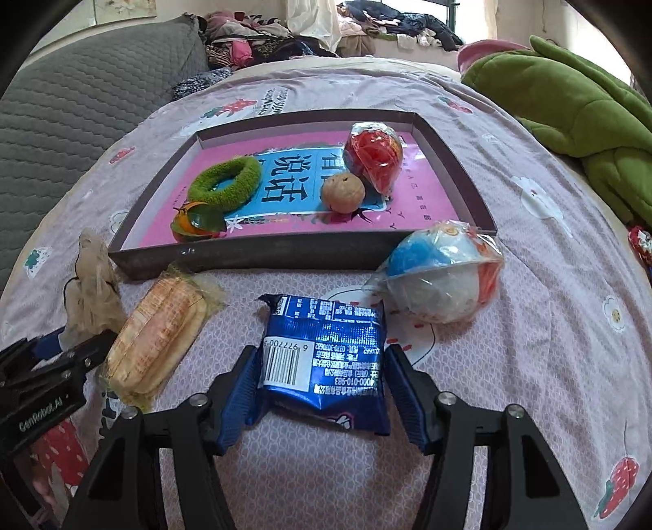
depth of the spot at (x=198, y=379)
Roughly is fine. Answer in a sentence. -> The spot at (x=198, y=379) appears at a camera distance of 12 centimeters.
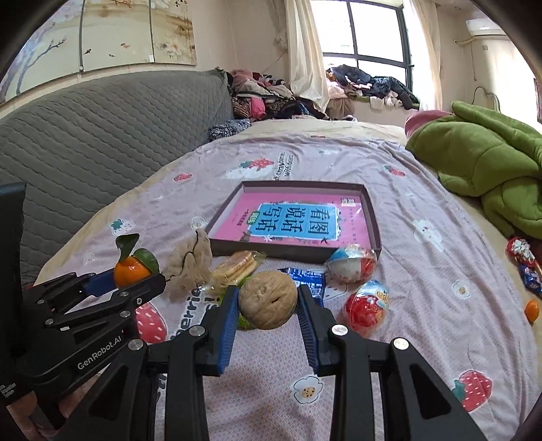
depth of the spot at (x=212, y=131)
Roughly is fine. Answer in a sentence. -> The spot at (x=212, y=131) appears at a camera distance of 125 centimeters.
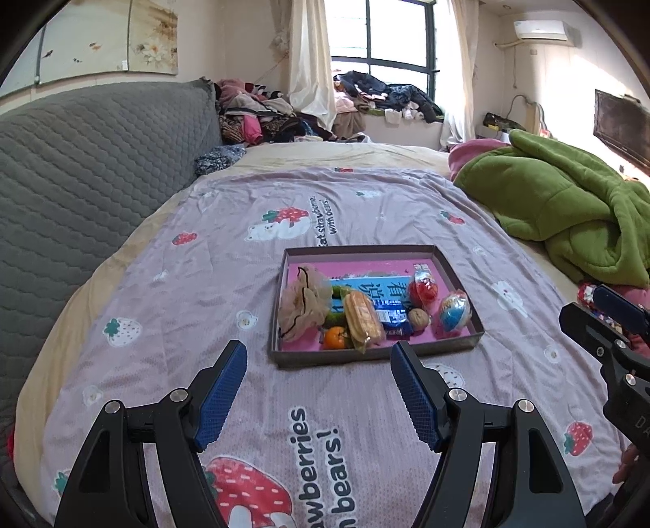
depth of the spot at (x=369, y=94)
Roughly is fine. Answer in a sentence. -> The spot at (x=369, y=94) appears at a camera distance of 225 centimeters.
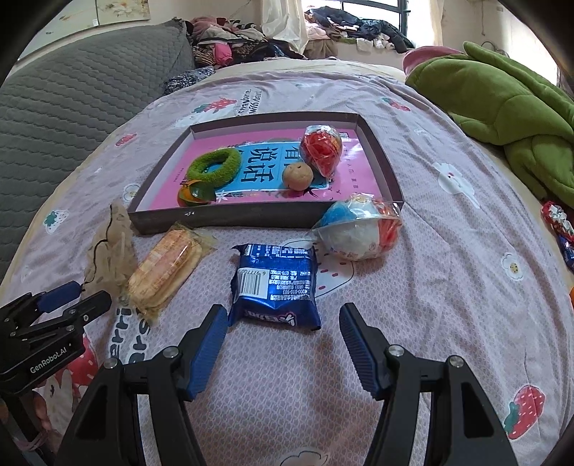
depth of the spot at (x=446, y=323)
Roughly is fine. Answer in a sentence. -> The spot at (x=446, y=323) appears at a camera distance of 13 centimeters.
